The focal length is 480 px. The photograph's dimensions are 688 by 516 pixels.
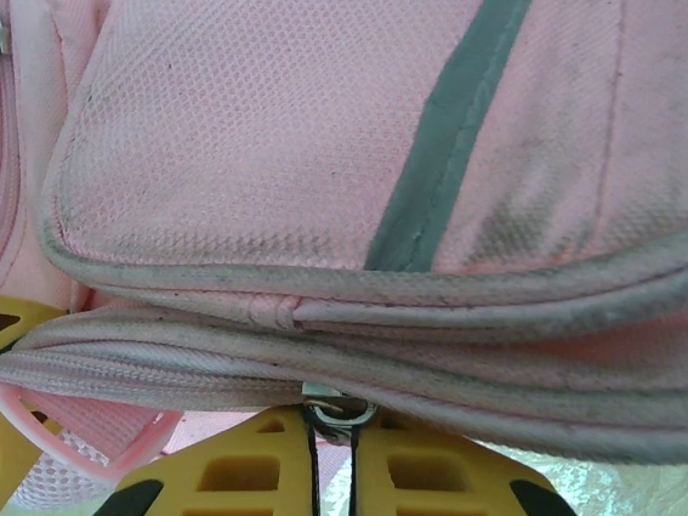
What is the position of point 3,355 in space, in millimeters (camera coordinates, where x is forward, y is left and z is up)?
(93, 68, -19)

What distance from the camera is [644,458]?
0.197ft

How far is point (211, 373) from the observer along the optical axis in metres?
0.08

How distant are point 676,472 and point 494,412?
0.19 metres

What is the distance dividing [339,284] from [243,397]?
31 mm

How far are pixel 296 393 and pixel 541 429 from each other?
0.130 feet

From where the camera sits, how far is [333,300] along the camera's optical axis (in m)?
0.07

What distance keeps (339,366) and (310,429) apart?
0.045 feet

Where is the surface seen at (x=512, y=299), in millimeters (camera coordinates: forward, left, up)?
(64, -23, -6)

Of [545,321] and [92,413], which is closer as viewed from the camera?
[545,321]

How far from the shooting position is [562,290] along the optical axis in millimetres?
62

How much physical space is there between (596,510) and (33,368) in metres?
0.22

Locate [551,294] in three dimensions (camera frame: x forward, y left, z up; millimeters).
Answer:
(62, -27, -5)

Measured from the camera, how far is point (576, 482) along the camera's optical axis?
204 mm

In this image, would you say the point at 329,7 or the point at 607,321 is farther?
the point at 329,7

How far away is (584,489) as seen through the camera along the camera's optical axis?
204mm

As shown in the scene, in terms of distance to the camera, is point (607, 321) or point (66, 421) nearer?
point (607, 321)

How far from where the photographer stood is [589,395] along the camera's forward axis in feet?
0.21

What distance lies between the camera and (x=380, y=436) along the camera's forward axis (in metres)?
0.08

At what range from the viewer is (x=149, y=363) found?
3.42 inches
